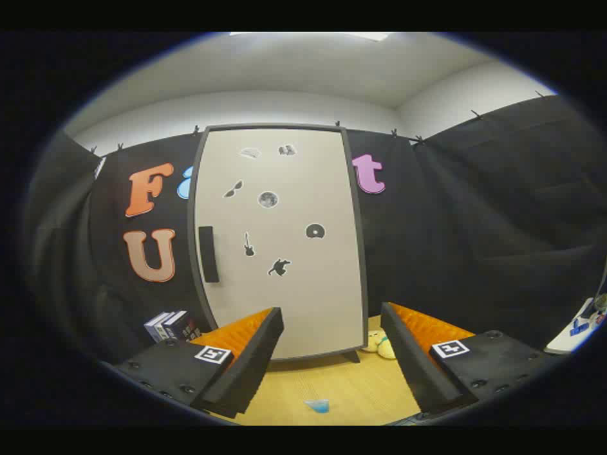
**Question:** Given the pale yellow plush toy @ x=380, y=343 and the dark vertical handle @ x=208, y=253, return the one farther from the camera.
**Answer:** the pale yellow plush toy

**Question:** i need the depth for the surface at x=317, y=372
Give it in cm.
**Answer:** 51.2 centimetres

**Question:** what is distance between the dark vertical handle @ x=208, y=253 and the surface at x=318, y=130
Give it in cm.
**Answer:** 42.1 centimetres

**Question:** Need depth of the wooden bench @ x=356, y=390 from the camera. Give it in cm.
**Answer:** 39.2 centimetres

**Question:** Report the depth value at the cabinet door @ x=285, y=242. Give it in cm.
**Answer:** 43.5 centimetres

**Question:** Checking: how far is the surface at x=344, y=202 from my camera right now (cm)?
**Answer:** 47.0 centimetres

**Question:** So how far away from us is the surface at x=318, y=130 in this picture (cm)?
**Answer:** 48.9 centimetres

